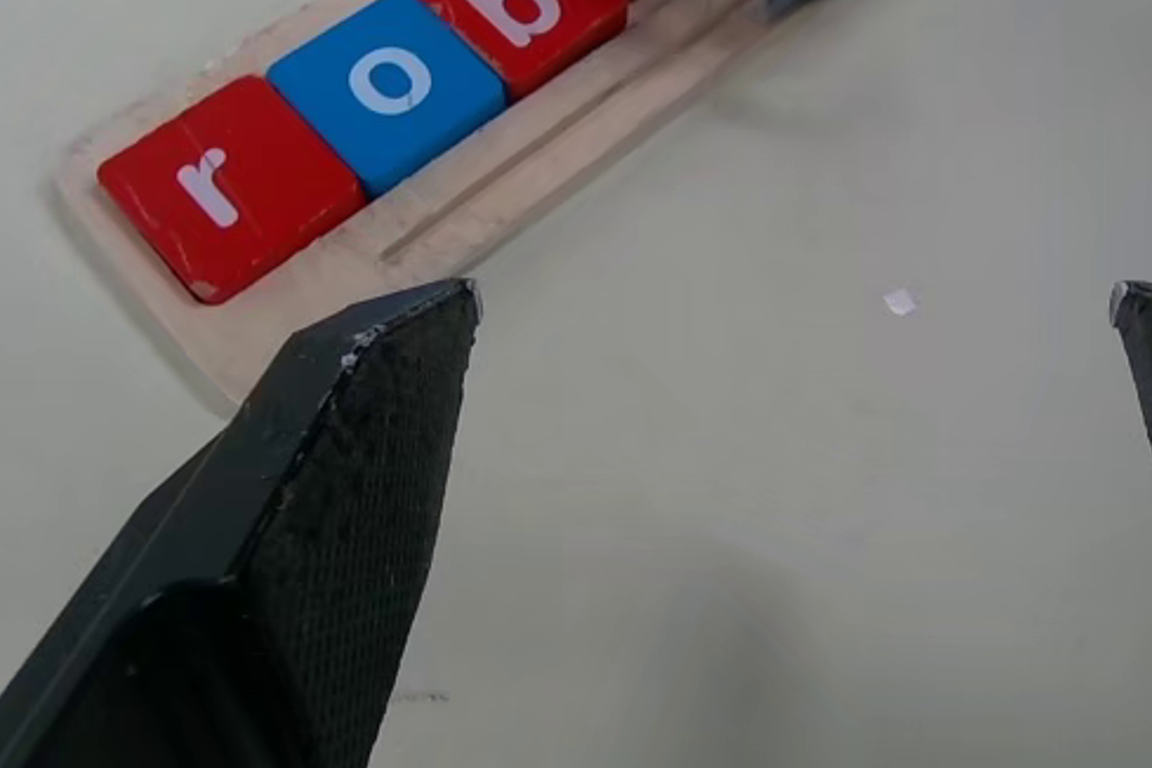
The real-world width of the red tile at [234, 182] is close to 0.03 metres.
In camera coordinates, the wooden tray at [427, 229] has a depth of 0.17 metres.
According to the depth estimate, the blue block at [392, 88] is 0.17 metres from the camera.
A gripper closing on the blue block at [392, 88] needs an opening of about 0.03 metres.
